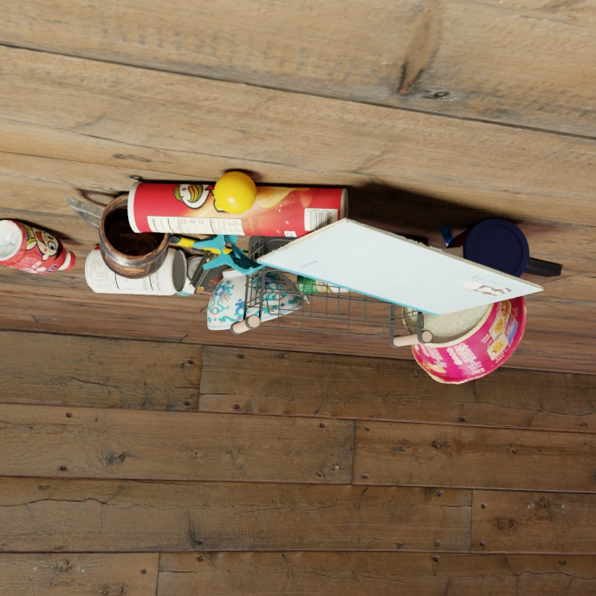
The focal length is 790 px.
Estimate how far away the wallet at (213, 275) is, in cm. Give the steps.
Opposite edges: (194, 293), (236, 270)
True size parallel to the image plane ~ 7.2 cm
Size in pixels = sqrt((236 - 194)**2 + (293 - 270)**2) = 48 px
Distance = focal length * true size / size in pixels = 790 * 7.2 / 48 = 118.5 cm
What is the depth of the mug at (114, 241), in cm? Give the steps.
Opposite edges: (69, 197), (148, 276)
True size parallel to the image plane ~ 12.5 cm
Size in pixels = sqrt((148 - 69)**2 + (276 - 197)**2) = 112 px
Distance = focal length * true size / size in pixels = 790 * 12.5 / 112 = 88.2 cm
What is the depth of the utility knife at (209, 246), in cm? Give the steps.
Opposite edges: (169, 243), (236, 244)
True size parallel to the image plane ~ 9.4 cm
Size in pixels = sqrt((236 - 169)**2 + (244 - 243)**2) = 67 px
Distance = focal length * true size / size in pixels = 790 * 9.4 / 67 = 110.8 cm
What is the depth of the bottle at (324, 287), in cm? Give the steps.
Opposite edges: (296, 279), (349, 292)
True size parallel to the image plane ~ 8.4 cm
Size in pixels = sqrt((349 - 296)**2 + (292 - 279)**2) = 55 px
Distance = focal length * true size / size in pixels = 790 * 8.4 / 55 = 120.7 cm
